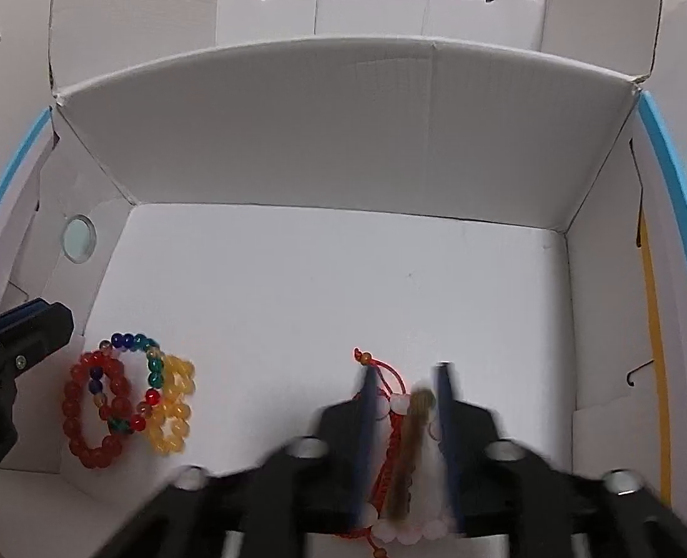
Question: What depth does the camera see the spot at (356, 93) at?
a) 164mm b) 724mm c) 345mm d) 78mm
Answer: a)

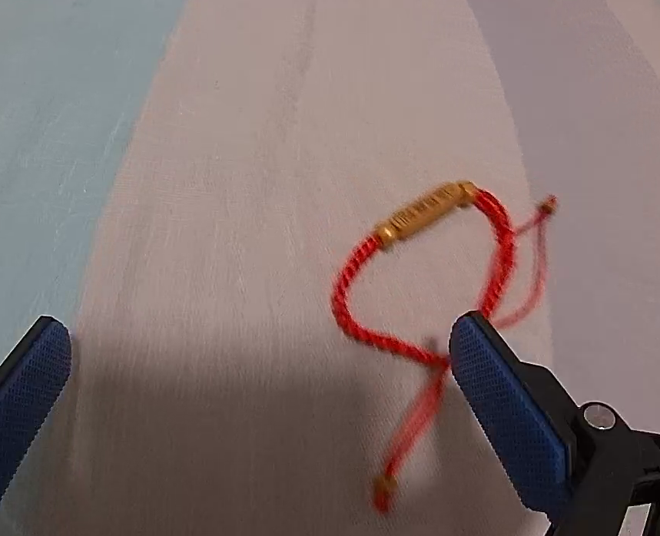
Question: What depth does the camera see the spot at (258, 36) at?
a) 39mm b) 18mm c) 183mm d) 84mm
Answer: c)

